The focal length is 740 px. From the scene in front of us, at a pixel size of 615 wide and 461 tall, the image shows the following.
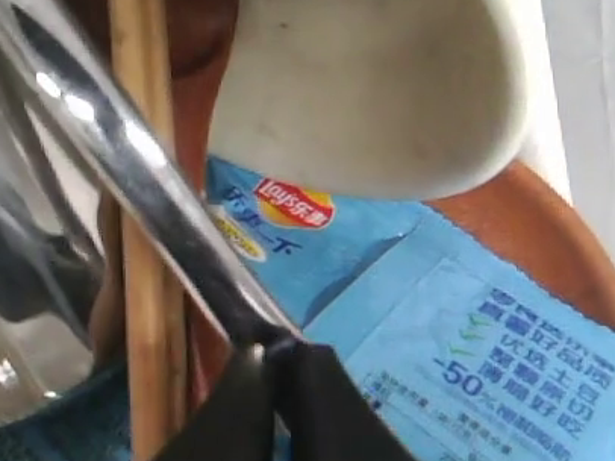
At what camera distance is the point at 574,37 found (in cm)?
64.9

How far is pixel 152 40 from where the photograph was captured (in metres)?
0.128

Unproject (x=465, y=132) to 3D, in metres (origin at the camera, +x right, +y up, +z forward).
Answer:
(0.029, 0.018, 0.138)

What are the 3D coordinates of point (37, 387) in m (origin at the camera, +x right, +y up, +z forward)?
(-0.047, -0.027, 0.129)

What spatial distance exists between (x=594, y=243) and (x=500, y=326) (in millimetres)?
35

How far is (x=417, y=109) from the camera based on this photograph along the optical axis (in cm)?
15.3

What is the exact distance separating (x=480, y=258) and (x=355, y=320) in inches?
1.52

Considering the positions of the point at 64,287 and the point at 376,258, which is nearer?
the point at 64,287

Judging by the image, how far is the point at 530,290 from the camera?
0.172m

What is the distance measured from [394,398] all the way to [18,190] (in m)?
0.078

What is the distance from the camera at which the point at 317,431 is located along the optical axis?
0.296ft

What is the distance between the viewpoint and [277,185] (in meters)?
0.186

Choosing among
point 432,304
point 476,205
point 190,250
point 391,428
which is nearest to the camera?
point 190,250

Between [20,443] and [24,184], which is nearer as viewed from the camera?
[24,184]

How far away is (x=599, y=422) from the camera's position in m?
0.151

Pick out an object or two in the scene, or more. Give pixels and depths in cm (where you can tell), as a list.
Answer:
- off-white bowl (390, 12)
- steel knife (87, 105): 11.0 cm
- wooden chopsticks (146, 305): 12.4 cm
- blue chips packet (494, 364): 15.5 cm

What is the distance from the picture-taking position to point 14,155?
11.6 cm

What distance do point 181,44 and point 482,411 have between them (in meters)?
0.095
